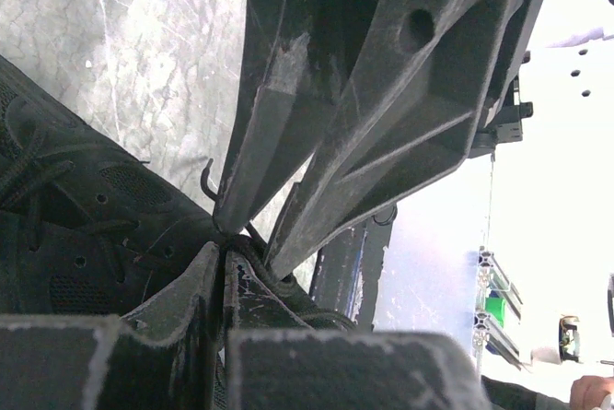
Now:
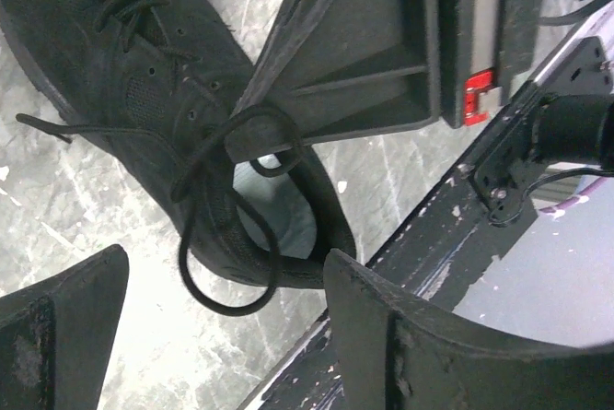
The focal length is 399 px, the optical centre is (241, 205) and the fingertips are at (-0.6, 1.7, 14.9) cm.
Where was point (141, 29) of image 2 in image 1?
[44, 211]
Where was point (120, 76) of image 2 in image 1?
[34, 282]
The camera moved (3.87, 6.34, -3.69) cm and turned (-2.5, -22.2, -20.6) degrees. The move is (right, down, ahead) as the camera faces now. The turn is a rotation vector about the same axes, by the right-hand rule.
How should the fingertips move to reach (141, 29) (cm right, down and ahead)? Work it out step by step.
Same point in image 1: (44, 211)
Lens distortion: small
Without the rotation = (44, 211) rotated by (2.5, 22.2, 20.6) degrees = (221, 157)
Shift in y = 157 - 29 = 128 px
Pixels from centre = 157 - 205 = -48 px
Depth = (focal length * move down - pixels from centre * move ahead) / shift = (399 * 6.34 - (-48) * (-3.69)) / 128 = (2529.66 - 177.12) / 128 = 2352.54 / 128 = 18.4 cm
Right of the camera = (x - centre x) * depth / focal length = (141 - 241) * 18.4 / 399 = -4.6 cm
Down from the camera = (y - centre y) * depth / focal length = (29 - 205) * 18.4 / 399 = -8.1 cm
Offset = (right, down, depth) - fingertips = (-4.6, -8.1, 18.4) - (-0.6, 1.7, 14.9) = (-4.0, -9.8, 3.5) cm
Between the fingers? no
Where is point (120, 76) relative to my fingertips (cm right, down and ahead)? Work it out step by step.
Same point in image 1: (34, 282)
Lens distortion: small
Without the rotation = (34, 282) rotated by (2.5, 22.2, 20.6) degrees = (193, 214)
Shift in y = 214 - 76 = 138 px
Pixels from centre = 214 - 205 = 9 px
Depth = (focal length * move down - pixels from centre * move ahead) / shift = (399 * 6.34 - 9 * (-3.69)) / 138 = (2529.66 - (-33.21)) / 138 = 2562.87 / 138 = 18.6 cm
Right of the camera = (x - centre x) * depth / focal length = (120 - 241) * 18.6 / 399 = -5.6 cm
Down from the camera = (y - centre y) * depth / focal length = (76 - 205) * 18.6 / 399 = -6.0 cm
Offset = (right, down, depth) - fingertips = (-5.6, -6.0, 18.6) - (-0.6, 1.7, 14.9) = (-5.0, -7.7, 3.7) cm
Between the fingers? no
